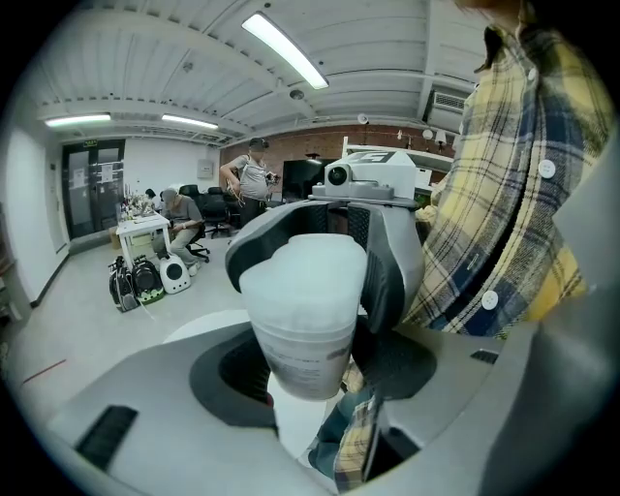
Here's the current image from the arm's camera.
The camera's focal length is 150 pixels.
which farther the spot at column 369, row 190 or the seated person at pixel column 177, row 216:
The seated person at pixel column 177, row 216
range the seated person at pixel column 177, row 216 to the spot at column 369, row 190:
222 centimetres
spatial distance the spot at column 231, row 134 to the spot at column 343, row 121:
321 centimetres
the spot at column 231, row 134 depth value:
325 centimetres
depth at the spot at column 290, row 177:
253 centimetres
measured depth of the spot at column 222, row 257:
216 centimetres
